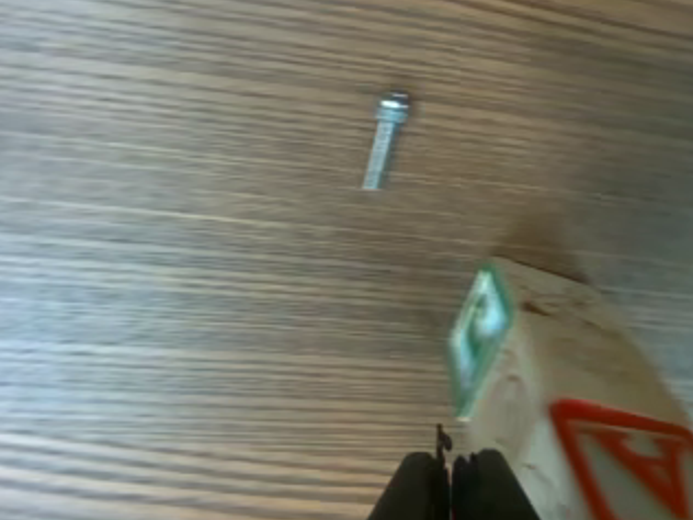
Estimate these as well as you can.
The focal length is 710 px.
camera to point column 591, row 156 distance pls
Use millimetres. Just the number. 161
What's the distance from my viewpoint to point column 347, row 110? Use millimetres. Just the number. 158
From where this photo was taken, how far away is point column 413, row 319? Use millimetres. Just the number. 178
